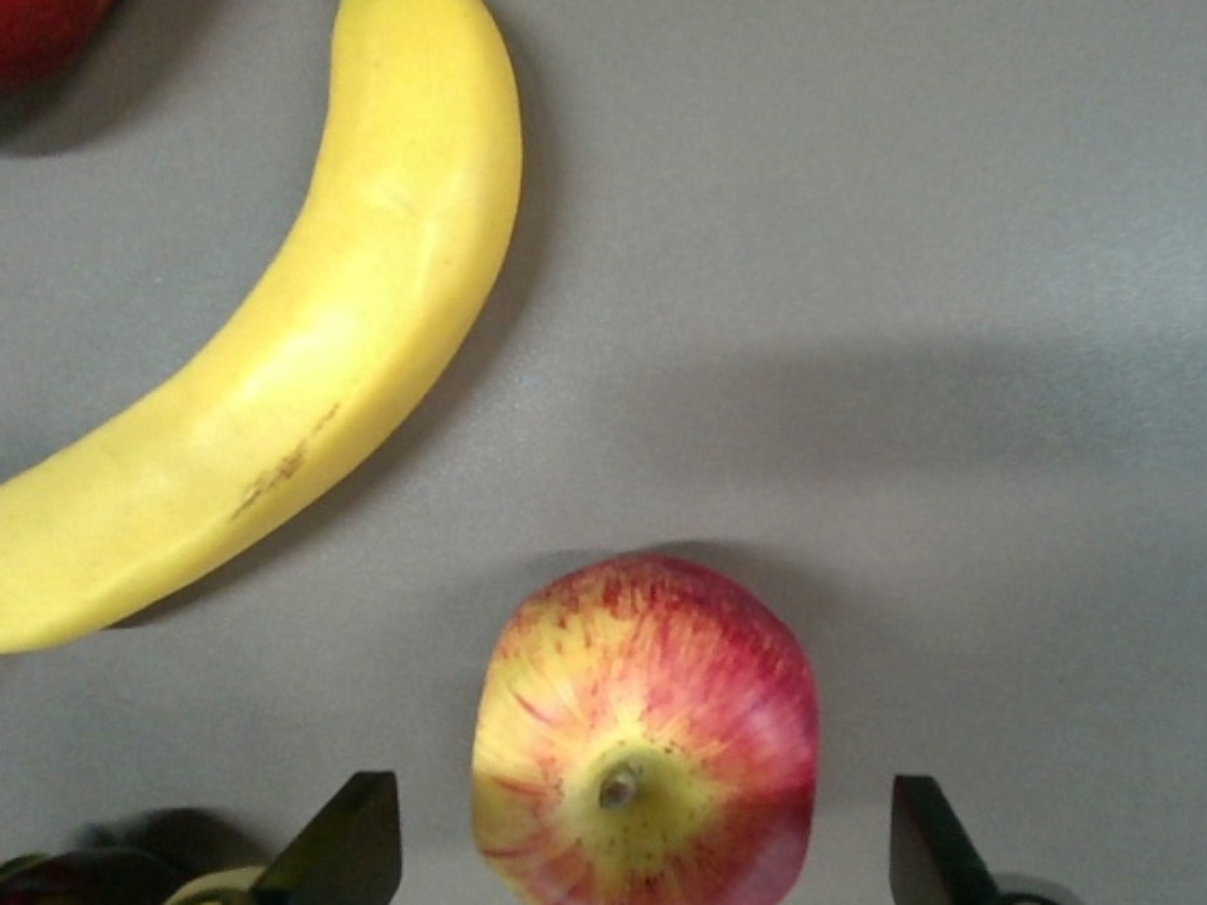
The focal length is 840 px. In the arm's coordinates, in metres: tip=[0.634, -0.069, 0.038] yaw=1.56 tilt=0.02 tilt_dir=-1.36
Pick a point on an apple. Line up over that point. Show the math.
Apple: at (644, 750)
Spot straight below the gripper: (645, 822)
Error right in the image ≈ 0.003 m
Error up in the image ≈ 0.022 m
Image right, in the arm's axes = (cos(yaw), sin(yaw)) = (cos(1.56), sin(1.56)) = (0.011, 1.000)
Image up, in the arm's axes = (-sin(yaw), cos(yaw)) = (-1.000, 0.011)
Move = error right × image right + error up × image up = 0.003 × (0.011, 1.000) + 0.022 × (-1.000, 0.011) = (-0.022, 0.003) m
New position = tip + move = (0.634, -0.069) + (-0.022, 0.003) = (0.612, -0.066) m
Length of the move = √((-0.022)² + 0.003²) = 0.022 m
Lined up already (within 0.02 m)? 0.022 ≥ 0.02, so no
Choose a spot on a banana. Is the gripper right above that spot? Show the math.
Banana: at (281, 346)
Spot straight below the gripper: (645, 822)
Error right in the image ≈ -0.067 m
Error up in the image ≈ 0.094 m
Image right, in the arm's axes = (cos(yaw), sin(yaw)) = (cos(1.56), sin(1.56)) = (0.011, 1.000)
Image up, in the arm's axes = (-sin(yaw), cos(yaw)) = (-1.000, 0.011)
Move = error right × image right + error up × image up = -0.067 × (0.011, 1.000) + 0.094 × (-1.000, 0.011) = (-0.095, -0.066) m
New position = tip + move = (0.634, -0.069) + (-0.095, -0.066) = (0.539, -0.135) m
Length of the move = √((-0.095)² + (-0.066)²) = 0.116 m
Lined up (within 0.02 m)? 0.116 ≥ 0.02, so no
